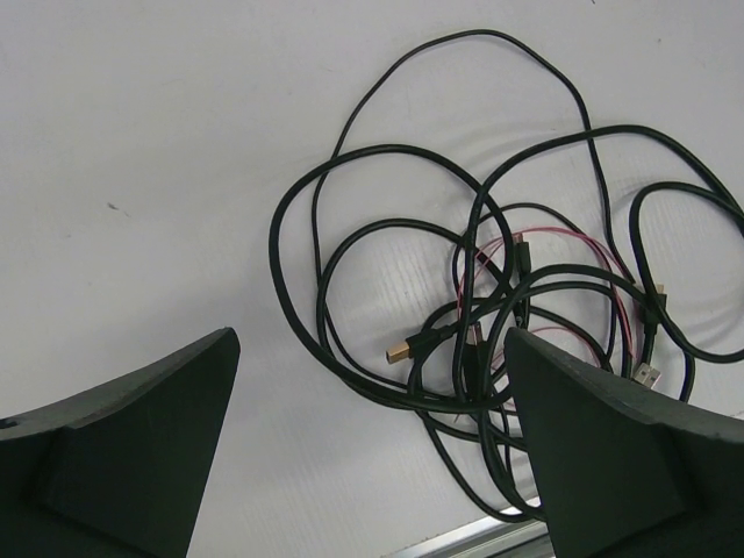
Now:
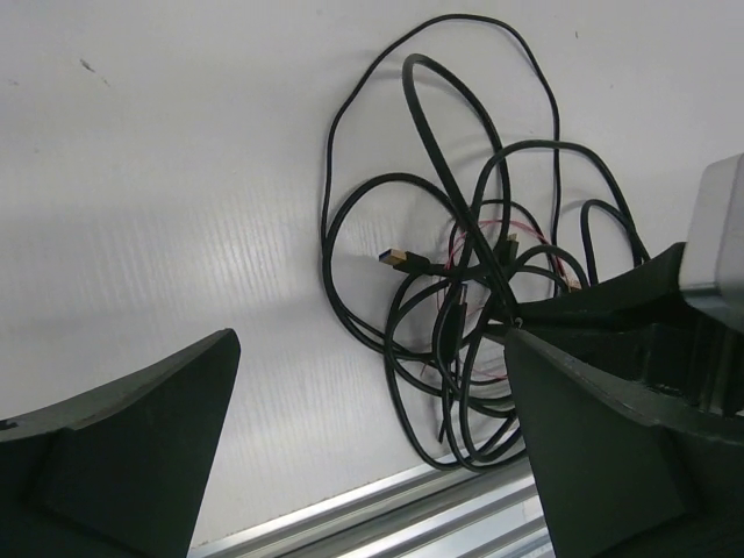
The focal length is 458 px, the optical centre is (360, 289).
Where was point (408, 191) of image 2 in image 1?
[413, 234]
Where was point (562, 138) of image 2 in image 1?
[594, 126]
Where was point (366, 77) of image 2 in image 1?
[346, 136]
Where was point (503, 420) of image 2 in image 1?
hidden
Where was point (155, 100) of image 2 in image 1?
[165, 218]
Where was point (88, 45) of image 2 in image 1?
[111, 190]
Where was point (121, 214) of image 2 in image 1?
[156, 319]
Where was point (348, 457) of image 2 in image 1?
[399, 514]
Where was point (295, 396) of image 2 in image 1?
[333, 458]
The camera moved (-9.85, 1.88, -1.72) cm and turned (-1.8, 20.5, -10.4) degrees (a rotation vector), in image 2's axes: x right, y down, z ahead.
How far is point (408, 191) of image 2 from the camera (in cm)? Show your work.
In image 1: (413, 234)
Lens distortion: small
With the camera's turn undone = (413, 234) rotated by (1.8, -20.5, 10.4) degrees = (258, 214)
Parallax in x = 258 - 408 = -150 px
Pixels from centre = 258 - 360 = -102 px
Depth = (focal length × move right - pixels from centre × move ahead) / parallax = (458 × (-9.85) - (-102) × (-1.72)) / (-150) = (-4511.3 - 175.44) / (-150) = -4686.74 / (-150) = 31.2 cm
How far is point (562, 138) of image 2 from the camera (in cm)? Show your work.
In image 1: (594, 126)
Lens distortion: too large to triangulate
Depth ≈ 35.8 cm
